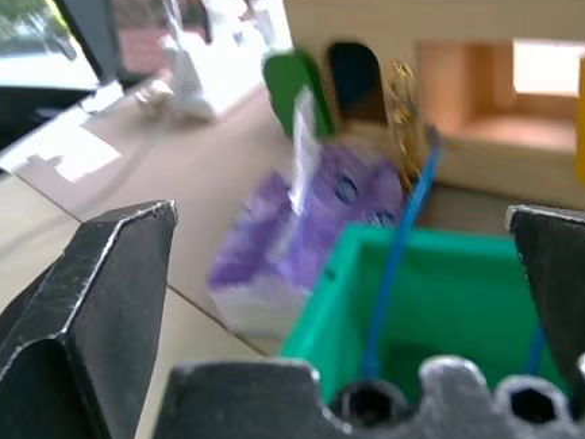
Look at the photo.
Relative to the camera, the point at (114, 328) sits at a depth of 7.1 centimetres.
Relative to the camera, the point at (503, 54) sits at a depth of 38.5 centimetres.
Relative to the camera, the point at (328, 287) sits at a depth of 24.2 centimetres.
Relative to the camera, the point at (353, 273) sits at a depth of 25.5 centimetres.
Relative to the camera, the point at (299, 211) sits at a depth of 32.4 centimetres.
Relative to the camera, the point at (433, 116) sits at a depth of 34.9 centimetres.
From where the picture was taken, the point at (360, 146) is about 39.3 centimetres away.
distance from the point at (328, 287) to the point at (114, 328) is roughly 17.6 centimetres
